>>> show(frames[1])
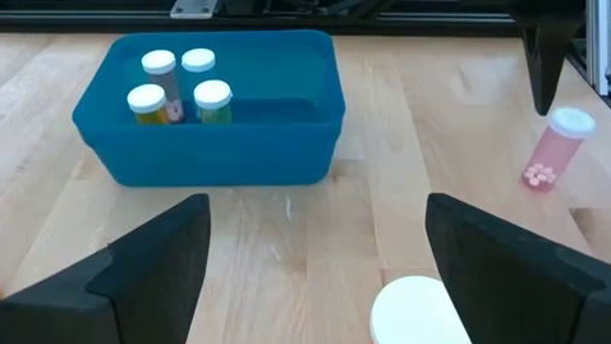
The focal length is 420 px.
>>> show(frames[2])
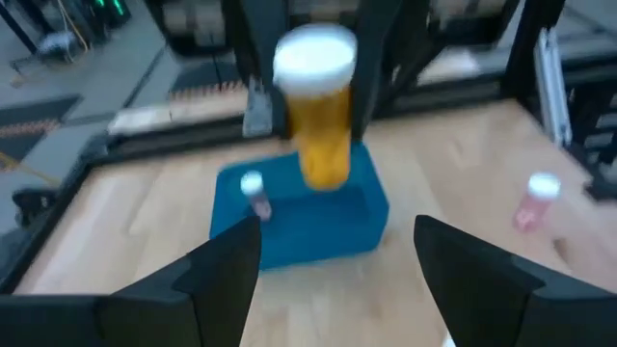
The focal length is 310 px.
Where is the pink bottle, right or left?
right
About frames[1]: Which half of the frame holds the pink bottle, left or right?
right
